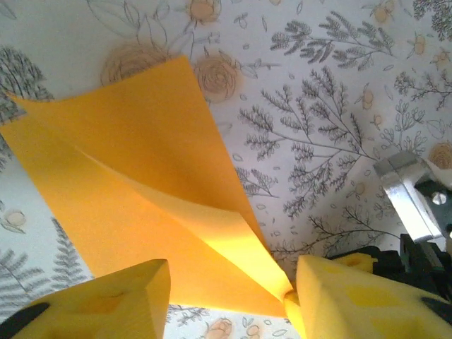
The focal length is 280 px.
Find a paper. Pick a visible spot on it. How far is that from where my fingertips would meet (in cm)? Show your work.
Where the fingertips would meet: pixel (233, 270), depth ≈ 9.4 cm
Paper: pixel (140, 183), depth ≈ 14.8 cm
Forward = object depth - fingertip depth = 14.8 - 9.4 = 5.4 cm
Right of the fingertips ≈ -4.9 cm
Down from the fingertips ≈ -2.7 cm
Straight-line distance = √(forward² + right² + down²) = √(5.4² + (-4.9)² + (-2.7)²) = 7.8 cm
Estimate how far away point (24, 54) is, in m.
0.126
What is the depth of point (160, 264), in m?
0.085
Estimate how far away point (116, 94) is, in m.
0.142
